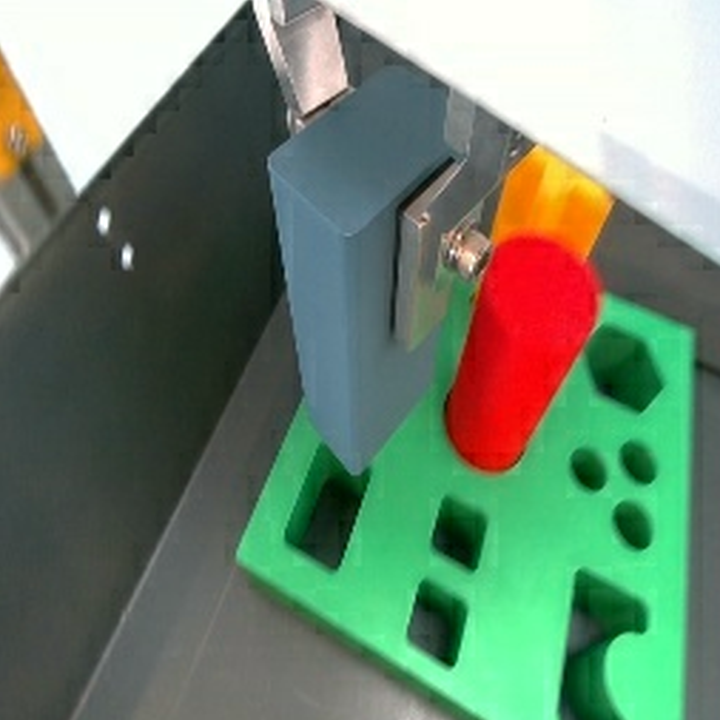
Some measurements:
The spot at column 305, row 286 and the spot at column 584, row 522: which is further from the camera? The spot at column 584, row 522
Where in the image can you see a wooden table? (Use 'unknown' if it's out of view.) unknown
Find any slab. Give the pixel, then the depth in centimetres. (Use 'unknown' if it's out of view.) column 328, row 271, 11.7 centimeters
